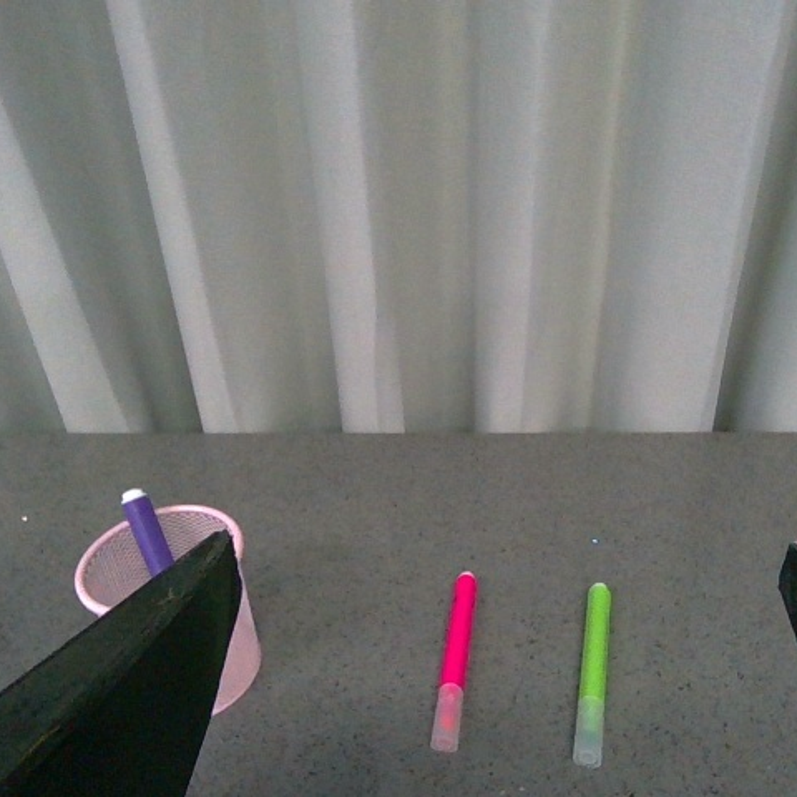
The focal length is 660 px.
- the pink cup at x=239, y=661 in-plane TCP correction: left by 13.2 cm, down by 26.1 cm
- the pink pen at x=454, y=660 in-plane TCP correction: left by 0.3 cm, down by 27.6 cm
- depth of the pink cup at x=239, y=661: 39.5 cm
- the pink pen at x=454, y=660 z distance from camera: 41.4 cm
